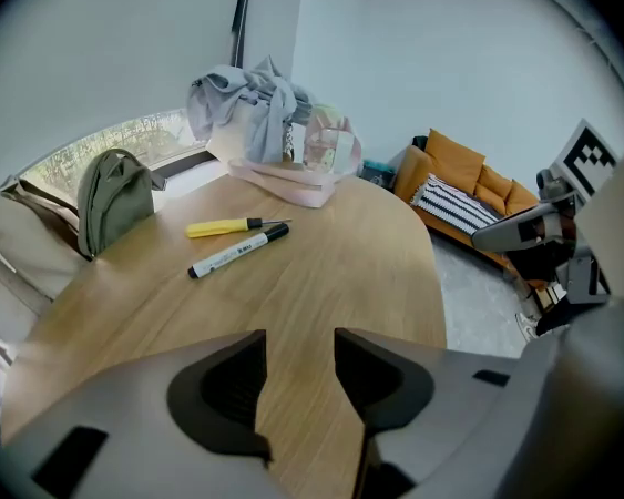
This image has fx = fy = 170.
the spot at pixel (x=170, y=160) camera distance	19 inches.
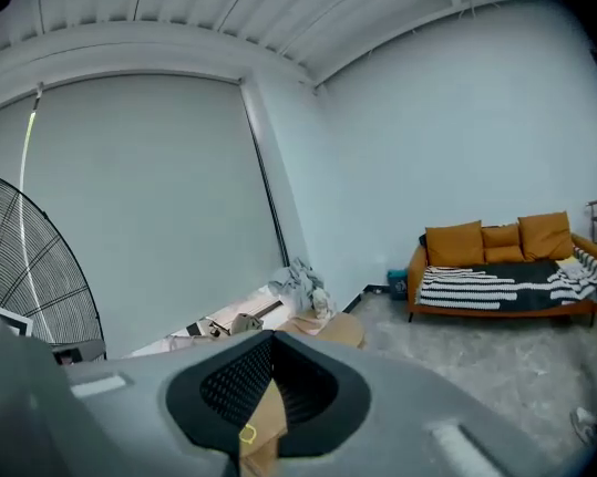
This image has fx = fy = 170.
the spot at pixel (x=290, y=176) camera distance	49 inches.
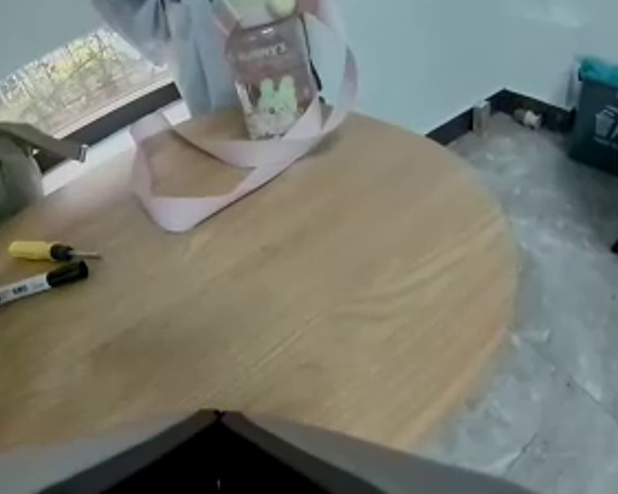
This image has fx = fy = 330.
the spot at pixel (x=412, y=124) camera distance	38 inches.
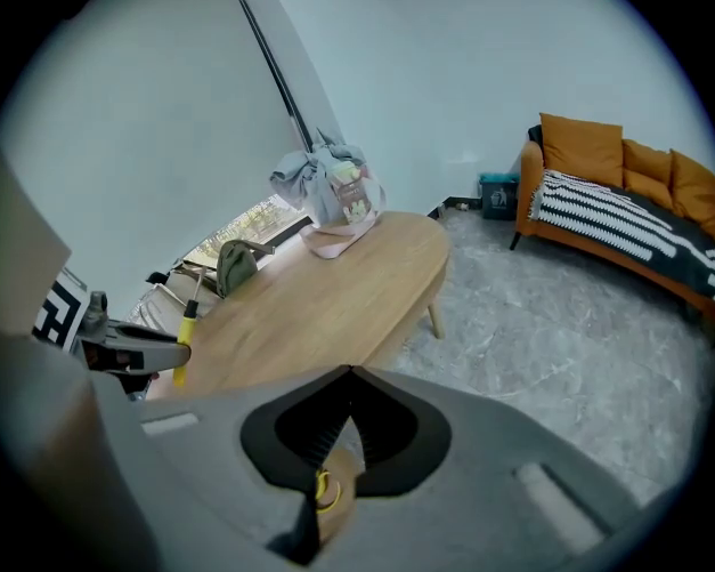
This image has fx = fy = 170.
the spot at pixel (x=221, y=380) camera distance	10 inches.
